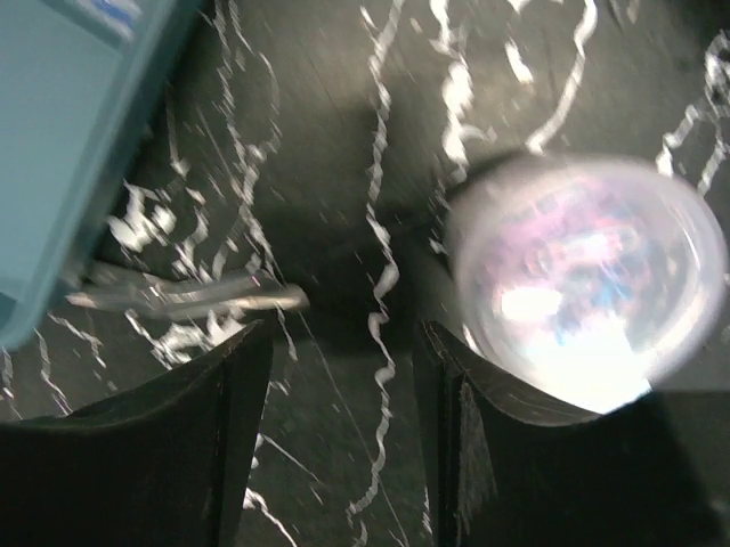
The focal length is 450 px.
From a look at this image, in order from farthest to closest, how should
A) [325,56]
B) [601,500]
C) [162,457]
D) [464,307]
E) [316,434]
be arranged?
1. [316,434]
2. [464,307]
3. [325,56]
4. [162,457]
5. [601,500]

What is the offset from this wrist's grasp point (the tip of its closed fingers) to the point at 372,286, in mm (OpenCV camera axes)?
(10, -14, 14)

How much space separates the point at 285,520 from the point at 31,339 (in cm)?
13.4

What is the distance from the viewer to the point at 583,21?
0.132 m

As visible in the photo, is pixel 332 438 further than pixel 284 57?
Yes

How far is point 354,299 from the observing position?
6.53 inches

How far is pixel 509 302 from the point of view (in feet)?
0.381

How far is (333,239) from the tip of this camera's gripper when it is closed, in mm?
32

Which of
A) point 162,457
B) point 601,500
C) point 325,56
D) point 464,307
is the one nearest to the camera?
point 601,500

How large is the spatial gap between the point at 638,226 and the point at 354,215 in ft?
0.280

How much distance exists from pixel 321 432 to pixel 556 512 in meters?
0.148

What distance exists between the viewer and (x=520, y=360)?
120 millimetres

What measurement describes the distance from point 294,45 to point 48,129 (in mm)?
87

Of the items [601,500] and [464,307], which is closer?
[601,500]

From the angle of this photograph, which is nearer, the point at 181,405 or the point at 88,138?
the point at 181,405

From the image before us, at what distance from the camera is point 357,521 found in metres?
0.202

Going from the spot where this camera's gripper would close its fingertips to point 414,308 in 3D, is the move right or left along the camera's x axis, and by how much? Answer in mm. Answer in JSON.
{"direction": "right", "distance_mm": 26}

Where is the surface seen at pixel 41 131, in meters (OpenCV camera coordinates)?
(-0.107, -0.048, 0.147)

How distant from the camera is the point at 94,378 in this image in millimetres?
185

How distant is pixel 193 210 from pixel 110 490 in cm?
11.8

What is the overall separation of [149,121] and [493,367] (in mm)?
133

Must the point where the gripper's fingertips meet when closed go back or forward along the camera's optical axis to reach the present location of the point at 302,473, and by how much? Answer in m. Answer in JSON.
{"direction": "forward", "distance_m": 0.046}

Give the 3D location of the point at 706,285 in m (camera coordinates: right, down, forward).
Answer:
(0.080, 0.002, 0.104)

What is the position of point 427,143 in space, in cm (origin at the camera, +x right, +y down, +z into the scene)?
(2.0, -4.4, 14.6)

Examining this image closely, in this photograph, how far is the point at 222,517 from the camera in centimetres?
9.4

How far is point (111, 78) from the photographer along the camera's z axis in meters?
0.141

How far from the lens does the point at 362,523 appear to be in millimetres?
203
